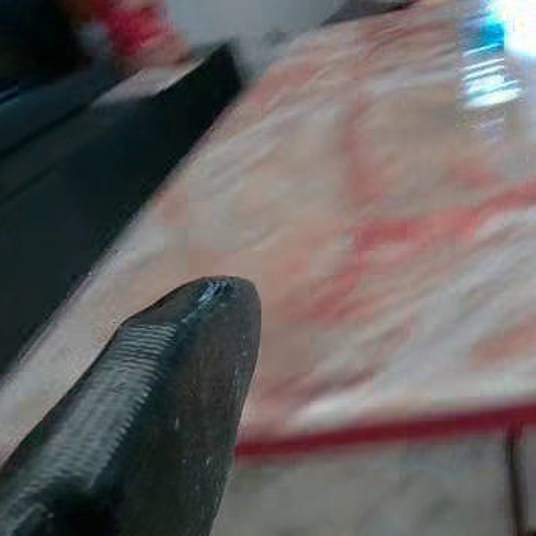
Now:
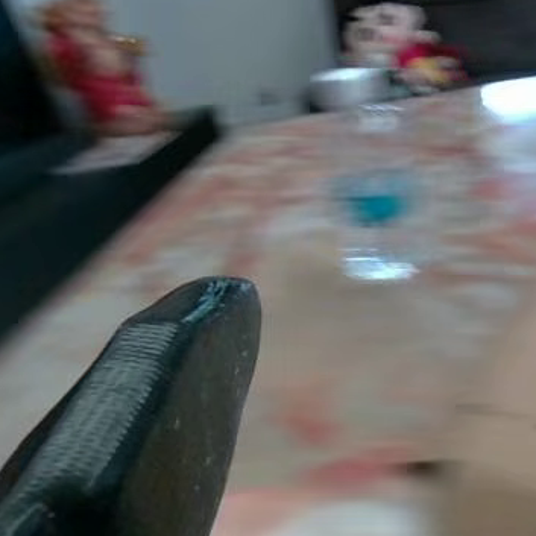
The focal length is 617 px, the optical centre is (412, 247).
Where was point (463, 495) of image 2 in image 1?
out of view
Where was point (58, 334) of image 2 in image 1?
[215, 162]
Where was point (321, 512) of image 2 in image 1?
[507, 218]
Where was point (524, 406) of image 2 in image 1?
out of view
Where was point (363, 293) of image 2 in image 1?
[480, 113]
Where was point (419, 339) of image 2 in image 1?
out of view
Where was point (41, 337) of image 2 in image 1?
[200, 165]
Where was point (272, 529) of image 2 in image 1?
[472, 229]
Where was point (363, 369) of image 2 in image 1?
[502, 151]
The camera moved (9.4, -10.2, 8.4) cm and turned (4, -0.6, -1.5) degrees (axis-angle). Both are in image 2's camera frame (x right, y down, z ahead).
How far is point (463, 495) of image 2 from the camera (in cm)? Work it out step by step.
Match in image 1: out of view, so can't triangulate
Depth by eye ≈ 23.6 cm
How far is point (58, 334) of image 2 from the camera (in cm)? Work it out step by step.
Match in image 1: (215, 162)
Lens distortion: small
Without the rotation = (215, 162) rotated by (-4, 0.6, 1.5) degrees = (225, 201)
Shift in x = 225 - 58 = 167 px
Pixels from centre = 225 - 412 = -187 px
Depth = (focal length * move right - pixels from centre * move ahead) / shift = (617 * 9.4 - (-187) * 8.4) / 167 = (5799.8 - (-1570.8)) / 167 = 7370.6 / 167 = 44.1 cm
